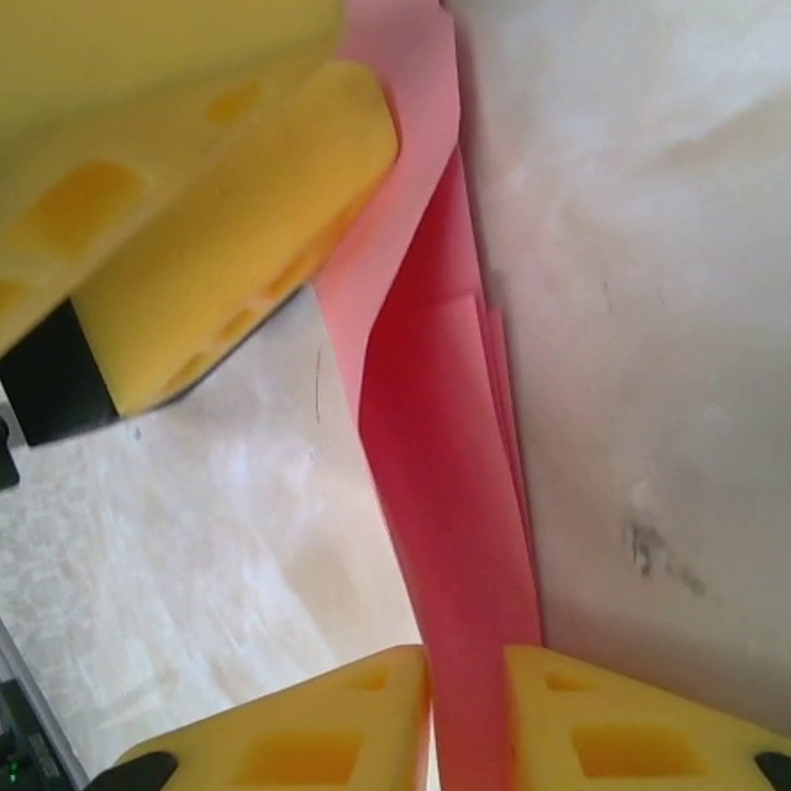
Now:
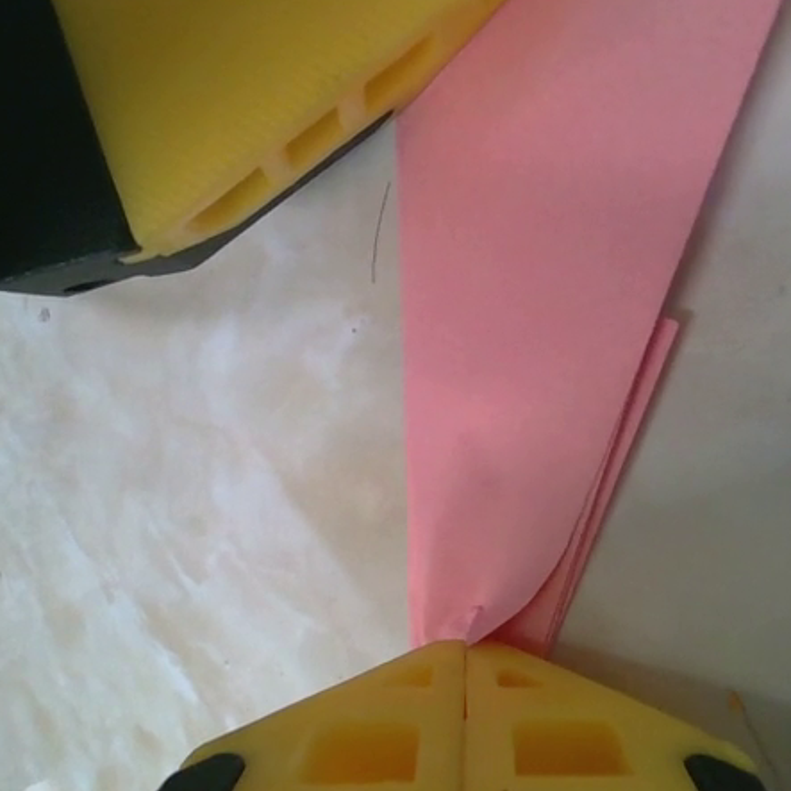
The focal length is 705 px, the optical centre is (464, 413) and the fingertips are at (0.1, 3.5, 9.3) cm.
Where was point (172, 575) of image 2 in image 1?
[225, 638]
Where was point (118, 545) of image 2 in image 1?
[192, 613]
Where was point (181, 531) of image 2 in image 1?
[227, 603]
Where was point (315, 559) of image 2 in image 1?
[304, 627]
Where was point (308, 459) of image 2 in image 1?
[294, 551]
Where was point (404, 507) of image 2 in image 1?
[351, 588]
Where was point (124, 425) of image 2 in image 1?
[188, 519]
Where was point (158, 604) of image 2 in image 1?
[218, 660]
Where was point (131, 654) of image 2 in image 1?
[205, 700]
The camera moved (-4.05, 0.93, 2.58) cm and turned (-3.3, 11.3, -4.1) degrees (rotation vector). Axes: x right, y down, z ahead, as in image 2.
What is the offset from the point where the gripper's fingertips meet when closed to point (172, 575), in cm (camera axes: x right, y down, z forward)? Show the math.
Match in image 1: (225, 638)
Lens distortion: small
Corrected for the turn = (225, 638) rotated by (3.3, -11.3, 4.1) degrees = (46, 589)
Parallax in x = 46 - 172 = -126 px
Pixels from centre = 46 - 464 = -418 px
Depth = (focal length * move right - pixels from centre * move ahead) / parallax = (705 * (-4.05) - (-418) * 2.58) / (-126) = (-2855.25 - (-1078.44)) / (-126) = -1776.81 / (-126) = 14.1 cm
Right of the camera = (x - centre x) * depth / focal length = (172 - 464) * 14.1 / 705 = -5.8 cm
Down from the camera = (y - centre y) * depth / focal length = (575 - 413) * 14.1 / 705 = 3.2 cm
From the fingertips = (right, down, depth) - fingertips = (-5.8, 3.2, 14.1) - (0.1, 3.5, 9.3) = (-5.9, -0.3, 4.8) cm
Between the fingers? no
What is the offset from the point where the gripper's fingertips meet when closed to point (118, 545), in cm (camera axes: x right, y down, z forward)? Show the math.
Match in image 1: (192, 613)
Lens distortion: small
Corrected for the turn = (192, 613) rotated by (3.3, -11.3, 4.1) degrees = (8, 561)
Parallax in x = 8 - 118 = -110 px
Pixels from centre = 8 - 464 = -456 px
Depth = (focal length * move right - pixels from centre * move ahead) / parallax = (705 * (-4.05) - (-456) * 2.58) / (-110) = (-2855.25 - (-1176.48)) / (-110) = -1678.77 / (-110) = 15.3 cm
Right of the camera = (x - centre x) * depth / focal length = (118 - 464) * 15.3 / 705 = -7.5 cm
Down from the camera = (y - centre y) * depth / focal length = (545 - 413) * 15.3 / 705 = 2.9 cm
From the fingertips = (right, down, depth) - fingertips = (-7.5, 2.9, 15.3) - (0.1, 3.5, 9.3) = (-7.6, -0.6, 6.0) cm
Between the fingers? no
